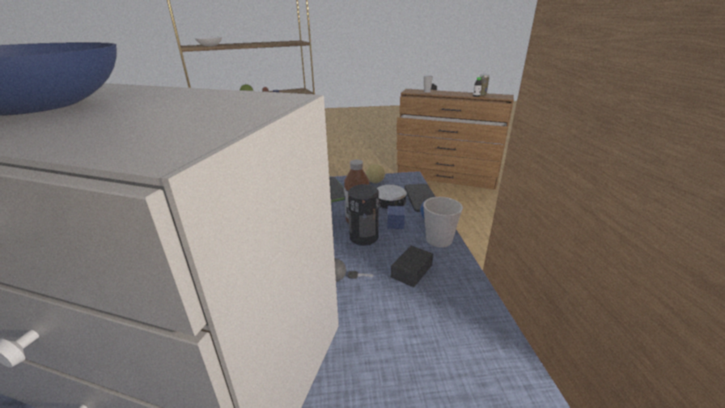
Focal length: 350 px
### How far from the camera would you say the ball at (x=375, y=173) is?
99.9 centimetres

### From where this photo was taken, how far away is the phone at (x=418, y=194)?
95.1 centimetres

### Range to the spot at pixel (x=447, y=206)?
77.1 centimetres

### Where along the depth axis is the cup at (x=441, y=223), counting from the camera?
71.4 centimetres

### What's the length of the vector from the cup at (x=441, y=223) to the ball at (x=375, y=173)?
33.6 centimetres

